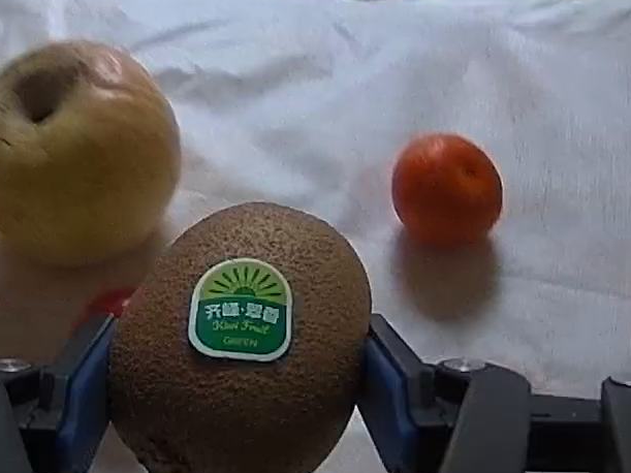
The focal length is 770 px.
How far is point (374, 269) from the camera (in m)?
0.25
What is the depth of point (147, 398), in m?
0.12
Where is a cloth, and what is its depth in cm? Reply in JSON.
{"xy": [613, 264], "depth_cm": 24.3}
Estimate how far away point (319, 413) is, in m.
0.12
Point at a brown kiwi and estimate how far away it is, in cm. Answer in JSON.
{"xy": [212, 428], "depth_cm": 11.2}
